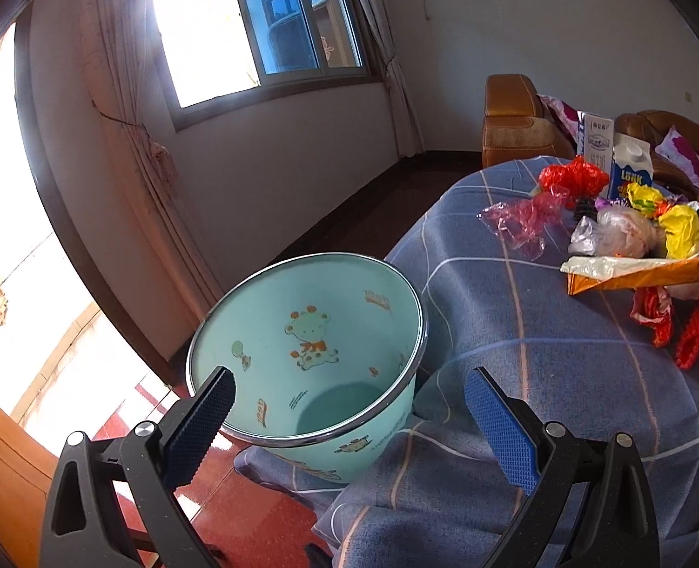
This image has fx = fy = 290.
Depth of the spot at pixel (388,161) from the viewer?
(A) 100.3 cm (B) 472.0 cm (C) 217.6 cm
C
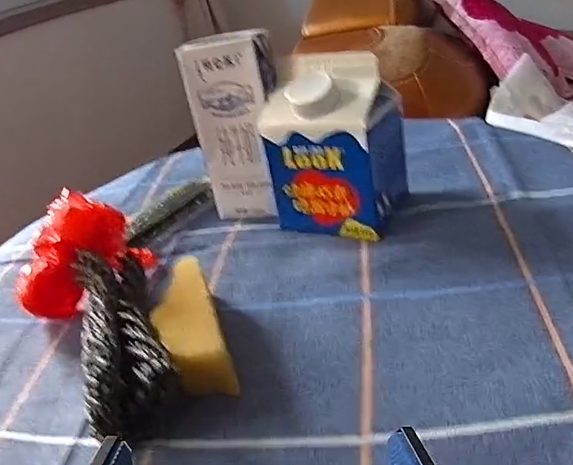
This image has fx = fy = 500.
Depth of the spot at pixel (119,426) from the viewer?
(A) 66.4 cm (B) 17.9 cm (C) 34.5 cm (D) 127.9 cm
B
